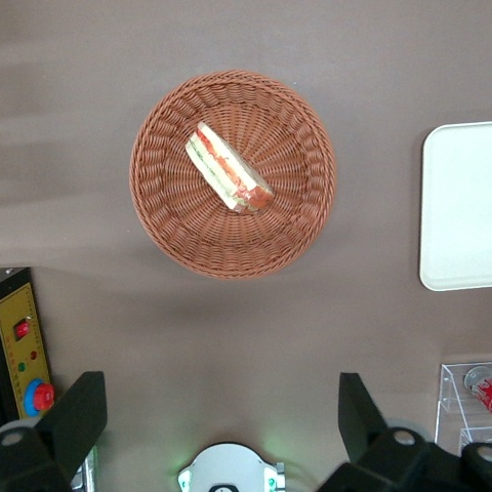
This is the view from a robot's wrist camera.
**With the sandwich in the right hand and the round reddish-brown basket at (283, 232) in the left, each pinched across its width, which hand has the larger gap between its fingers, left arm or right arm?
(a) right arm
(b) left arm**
b

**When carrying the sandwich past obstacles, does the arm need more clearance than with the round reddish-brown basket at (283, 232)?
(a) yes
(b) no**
b

